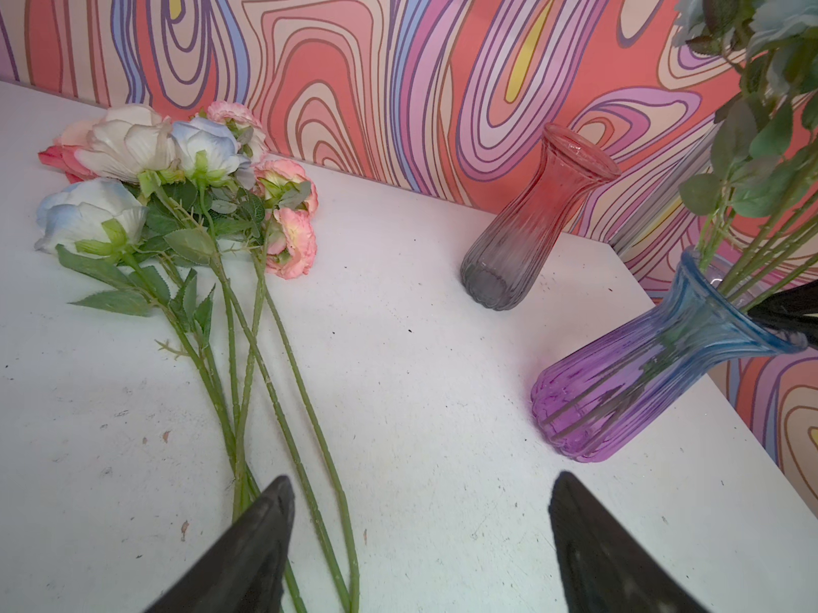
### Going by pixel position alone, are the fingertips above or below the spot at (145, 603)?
Above

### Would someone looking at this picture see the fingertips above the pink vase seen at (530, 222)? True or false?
False

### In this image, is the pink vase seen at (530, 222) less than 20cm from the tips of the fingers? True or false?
False

